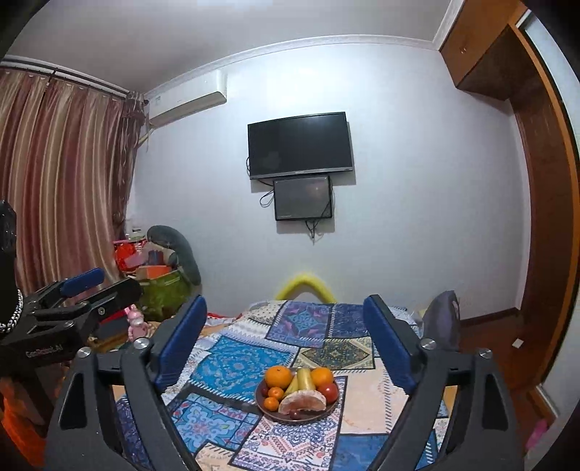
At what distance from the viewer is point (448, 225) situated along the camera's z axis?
52.28 inches

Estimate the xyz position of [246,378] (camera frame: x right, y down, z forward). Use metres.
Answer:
(-0.098, 0.365, 0.507)

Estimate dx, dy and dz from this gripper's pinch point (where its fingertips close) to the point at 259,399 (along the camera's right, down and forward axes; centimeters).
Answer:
(-5.6, 33.1, 29.4)

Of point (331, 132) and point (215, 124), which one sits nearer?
point (331, 132)

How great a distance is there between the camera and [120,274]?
1.51m

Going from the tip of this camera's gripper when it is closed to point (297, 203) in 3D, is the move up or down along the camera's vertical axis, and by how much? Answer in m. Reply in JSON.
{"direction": "up", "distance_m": 0.289}

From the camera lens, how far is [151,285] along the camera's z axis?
1.44 metres

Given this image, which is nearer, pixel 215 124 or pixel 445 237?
pixel 445 237

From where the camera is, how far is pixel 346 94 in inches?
54.81

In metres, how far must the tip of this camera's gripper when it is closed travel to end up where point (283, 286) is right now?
1.58

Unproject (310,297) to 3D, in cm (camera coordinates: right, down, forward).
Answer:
(19.9, 42.8, 163.0)

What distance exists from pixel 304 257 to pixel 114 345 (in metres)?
1.38

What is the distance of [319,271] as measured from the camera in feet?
5.27

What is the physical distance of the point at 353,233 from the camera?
4.974 ft

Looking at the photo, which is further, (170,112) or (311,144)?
(170,112)

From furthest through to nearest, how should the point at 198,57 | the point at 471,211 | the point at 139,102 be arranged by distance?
the point at 139,102
the point at 198,57
the point at 471,211

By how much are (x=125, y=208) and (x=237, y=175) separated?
4.101ft

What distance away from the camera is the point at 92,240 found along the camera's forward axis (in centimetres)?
132.0

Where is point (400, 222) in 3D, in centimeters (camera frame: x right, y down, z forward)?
(81.9, -12.4, 142.3)

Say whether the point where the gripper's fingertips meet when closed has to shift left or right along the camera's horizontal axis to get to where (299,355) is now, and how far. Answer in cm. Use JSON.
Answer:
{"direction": "right", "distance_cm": 5.0}

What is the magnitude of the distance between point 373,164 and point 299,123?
0.60m

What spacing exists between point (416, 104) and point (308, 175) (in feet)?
3.50

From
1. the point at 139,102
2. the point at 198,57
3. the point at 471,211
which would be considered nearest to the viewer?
the point at 471,211

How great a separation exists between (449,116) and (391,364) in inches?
77.75

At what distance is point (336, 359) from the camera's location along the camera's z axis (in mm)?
598

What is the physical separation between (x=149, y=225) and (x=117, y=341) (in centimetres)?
134.2

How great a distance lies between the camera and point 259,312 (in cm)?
85.0
